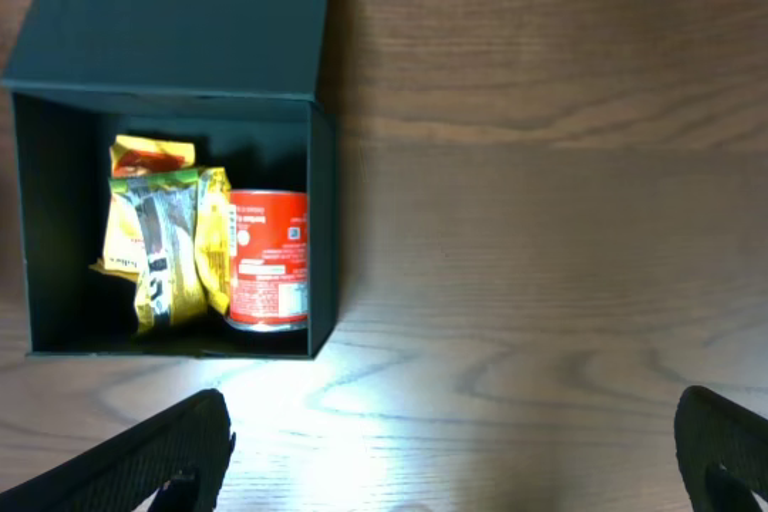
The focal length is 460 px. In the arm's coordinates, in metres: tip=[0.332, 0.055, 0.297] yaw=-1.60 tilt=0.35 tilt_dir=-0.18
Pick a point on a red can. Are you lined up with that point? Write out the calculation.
Red can: pixel (268, 222)
Going straight down, the gripper lands at: (427, 263)
Offset right in the picture ≈ -0.115 m
Offset up in the picture ≈ 0.036 m
Picture right, in the arm's axes = (cos(yaw), sin(yaw)) = (cos(-1.60), sin(-1.60)) = (-0.029, -1.000)
Picture up, in the arm's axes = (-sin(yaw), cos(yaw)) = (1.000, -0.029)
Move = offset right × picture right + offset up × picture up = -0.115 × (-0.029, -1.000) + 0.036 × (1.000, -0.029) = (0.039, 0.114) m
Target = tip + move = (0.332, 0.055) + (0.039, 0.114) = (0.371, 0.169) m
Distance to move = √(0.039² + 0.114²) = 0.120 m
Lined up (within 0.02 m)? 0.120 ≥ 0.02, so no
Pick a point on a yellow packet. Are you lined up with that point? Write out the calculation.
Yellow packet: pixel (211, 239)
Going straight down, the gripper lands at: (427, 263)
Offset right in the picture ≈ -0.166 m
Offset up in the picture ≈ 0.022 m
Picture right, in the arm's axes = (cos(yaw), sin(yaw)) = (cos(-1.60), sin(-1.60)) = (-0.029, -1.000)
Picture up, in the arm's axes = (-sin(yaw), cos(yaw)) = (1.000, -0.029)
Move = offset right × picture right + offset up × picture up = -0.166 × (-0.029, -1.000) + 0.022 × (1.000, -0.029) = (0.027, 0.165) m
Target = tip + move = (0.332, 0.055) + (0.027, 0.165) = (0.359, 0.220) m
Distance to move = √(0.027² + 0.165²) = 0.167 m
Lined up (within 0.02 m)? 0.167 ≥ 0.02, so no
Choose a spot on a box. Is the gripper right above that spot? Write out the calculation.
Box: pixel (179, 70)
Going straight down, the gripper lands at: (427, 263)
Offset right in the picture ≈ -0.163 m
Offset up in the picture ≈ 0.135 m
Picture right, in the arm's axes = (cos(yaw), sin(yaw)) = (cos(-1.60), sin(-1.60)) = (-0.029, -1.000)
Picture up, in the arm's axes = (-sin(yaw), cos(yaw)) = (1.000, -0.029)
Move = offset right × picture right + offset up × picture up = -0.163 × (-0.029, -1.000) + 0.135 × (1.000, -0.029) = (0.140, 0.159) m
Target = tip + move = (0.332, 0.055) + (0.140, 0.159) = (0.472, 0.214) m
Distance to move = √(0.140² + 0.159²) = 0.212 m
Lined up (within 0.02 m)? 0.212 ≥ 0.02, so no
